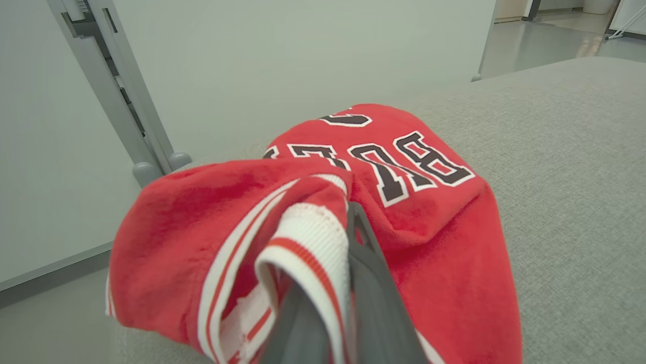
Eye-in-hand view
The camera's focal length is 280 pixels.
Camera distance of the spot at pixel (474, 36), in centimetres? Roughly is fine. 82 cm
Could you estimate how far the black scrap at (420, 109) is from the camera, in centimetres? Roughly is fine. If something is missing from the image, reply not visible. not visible
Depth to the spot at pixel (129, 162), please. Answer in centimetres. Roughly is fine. 54 cm
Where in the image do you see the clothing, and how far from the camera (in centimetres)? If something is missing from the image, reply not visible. (198, 250), 11 cm
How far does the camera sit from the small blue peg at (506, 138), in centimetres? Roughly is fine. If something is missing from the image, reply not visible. not visible
